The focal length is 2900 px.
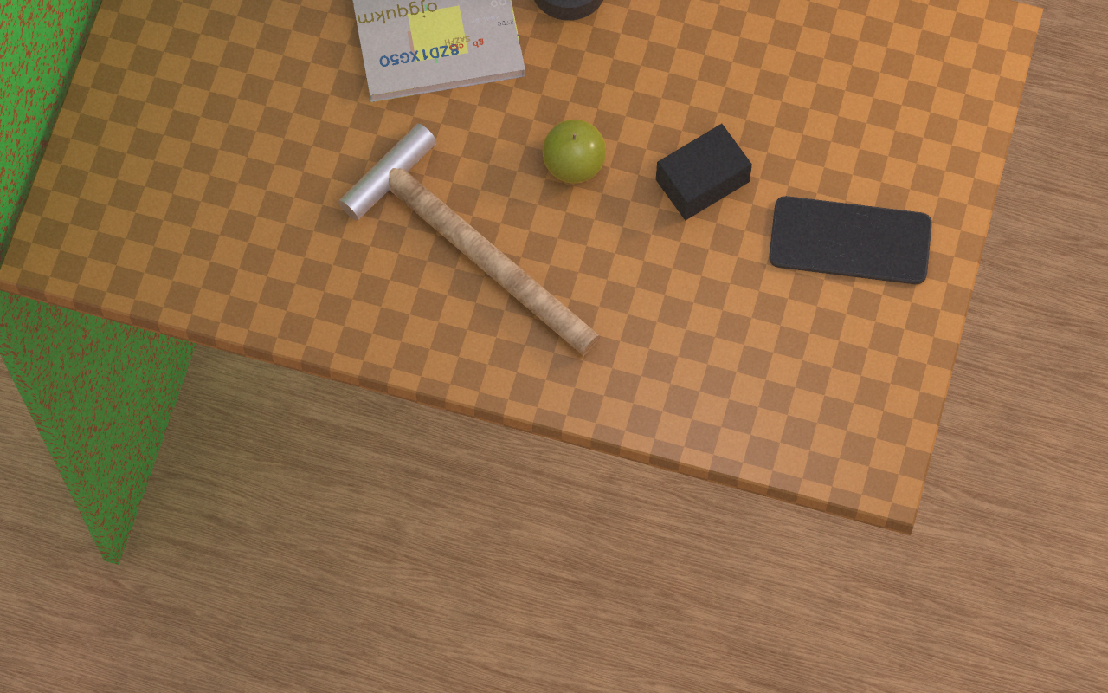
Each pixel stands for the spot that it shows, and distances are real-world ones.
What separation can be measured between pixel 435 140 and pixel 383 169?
0.202 feet

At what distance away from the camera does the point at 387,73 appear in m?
2.833

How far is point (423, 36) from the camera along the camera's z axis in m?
2.847

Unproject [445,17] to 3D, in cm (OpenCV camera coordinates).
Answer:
(-10.7, -32.4, 285.4)

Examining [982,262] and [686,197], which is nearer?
[686,197]

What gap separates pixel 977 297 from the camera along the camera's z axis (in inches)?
148.54

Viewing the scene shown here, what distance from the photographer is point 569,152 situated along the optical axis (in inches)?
108.69

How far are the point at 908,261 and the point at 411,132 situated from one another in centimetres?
49.4

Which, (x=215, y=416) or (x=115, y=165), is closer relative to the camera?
(x=115, y=165)

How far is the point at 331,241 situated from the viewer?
2.787 meters

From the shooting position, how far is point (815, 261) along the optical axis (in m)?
2.771

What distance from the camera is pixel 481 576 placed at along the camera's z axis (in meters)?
3.638

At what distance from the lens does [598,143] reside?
2.771 metres

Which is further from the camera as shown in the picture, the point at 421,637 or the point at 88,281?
the point at 421,637

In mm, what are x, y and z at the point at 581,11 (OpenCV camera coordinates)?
(27, -330, 2853)

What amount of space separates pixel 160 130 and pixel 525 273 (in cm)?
39.1

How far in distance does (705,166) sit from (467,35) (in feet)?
0.910
